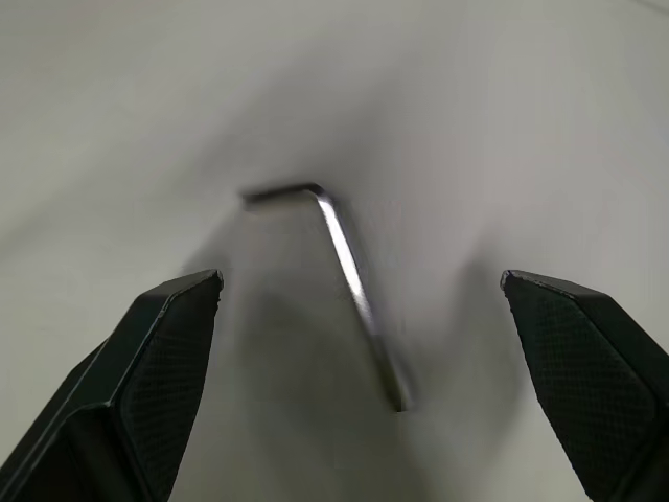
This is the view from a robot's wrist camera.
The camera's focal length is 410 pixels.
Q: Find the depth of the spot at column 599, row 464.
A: It's about 6.6 cm away.
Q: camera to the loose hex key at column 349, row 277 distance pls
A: The loose hex key at column 349, row 277 sits about 11.2 cm away.
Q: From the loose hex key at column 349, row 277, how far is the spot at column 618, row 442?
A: It's about 6.7 cm.
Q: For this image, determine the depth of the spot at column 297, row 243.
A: Around 11.5 cm.
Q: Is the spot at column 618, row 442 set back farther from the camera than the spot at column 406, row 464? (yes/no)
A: no
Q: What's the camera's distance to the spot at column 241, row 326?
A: Depth: 10.3 cm.
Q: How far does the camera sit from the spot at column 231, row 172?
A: The depth is 12.2 cm.
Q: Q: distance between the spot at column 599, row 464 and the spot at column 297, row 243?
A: Looks like 8.0 cm.
